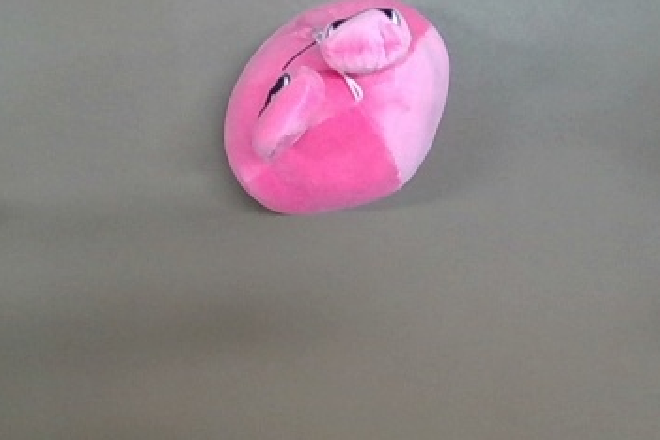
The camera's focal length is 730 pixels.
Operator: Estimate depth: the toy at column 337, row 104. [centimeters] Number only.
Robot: 48.3
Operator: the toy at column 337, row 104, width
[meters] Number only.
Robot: 0.175
